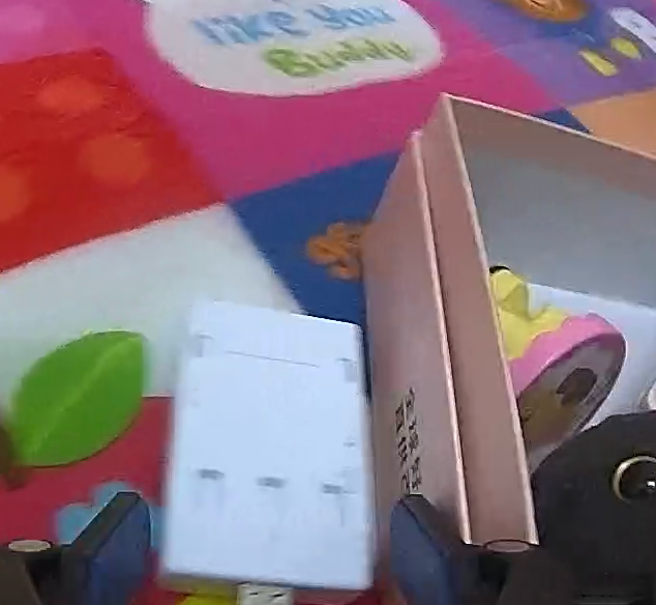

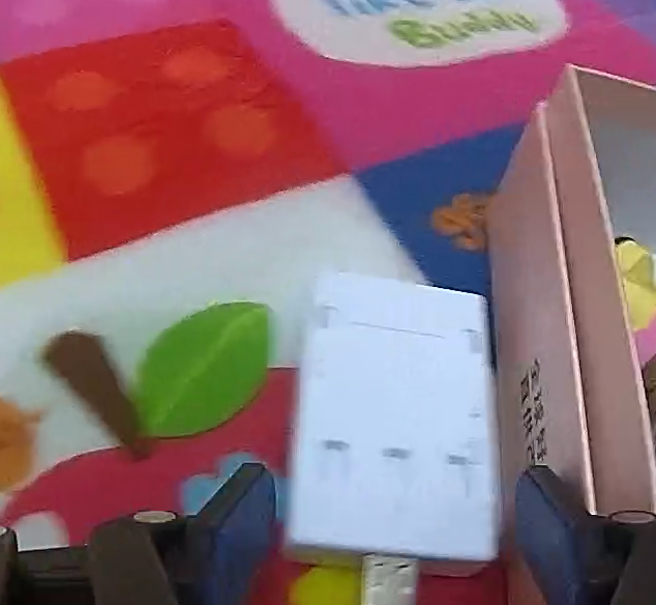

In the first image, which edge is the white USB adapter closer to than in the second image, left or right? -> Left
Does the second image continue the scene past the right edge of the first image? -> No
